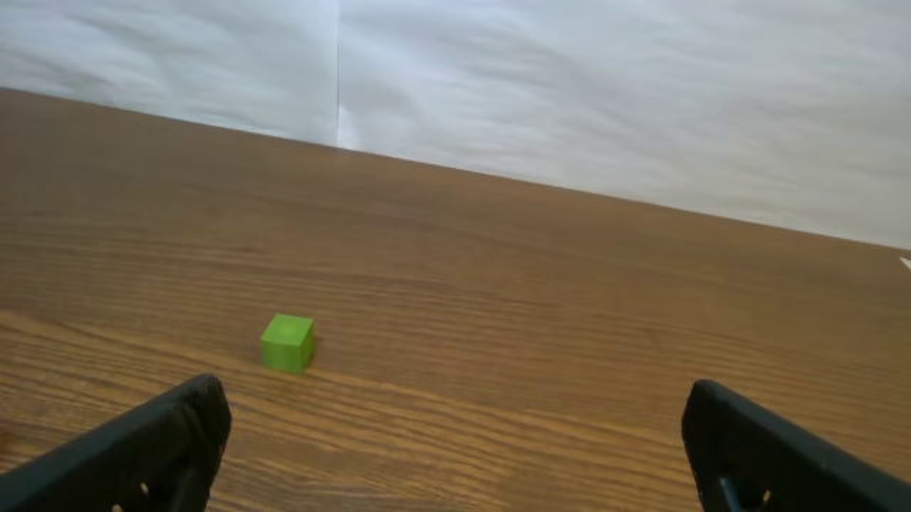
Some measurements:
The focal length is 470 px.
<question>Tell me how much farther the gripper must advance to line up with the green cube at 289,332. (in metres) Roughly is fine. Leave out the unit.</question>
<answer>0.18</answer>
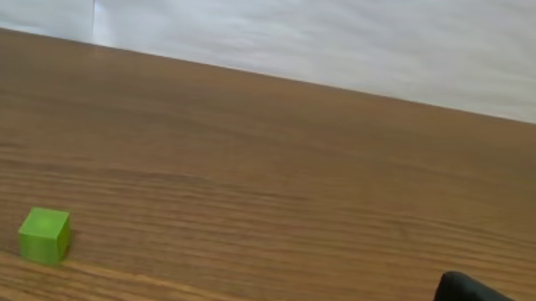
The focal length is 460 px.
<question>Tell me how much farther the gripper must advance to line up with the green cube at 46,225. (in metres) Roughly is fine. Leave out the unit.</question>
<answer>0.18</answer>
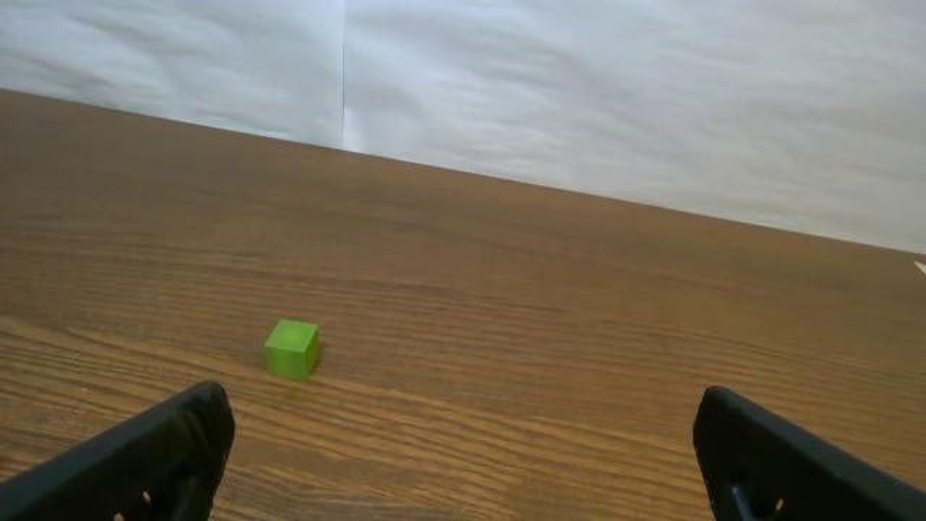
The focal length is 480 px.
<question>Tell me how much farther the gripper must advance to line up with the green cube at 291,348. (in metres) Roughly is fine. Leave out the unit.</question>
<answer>0.17</answer>
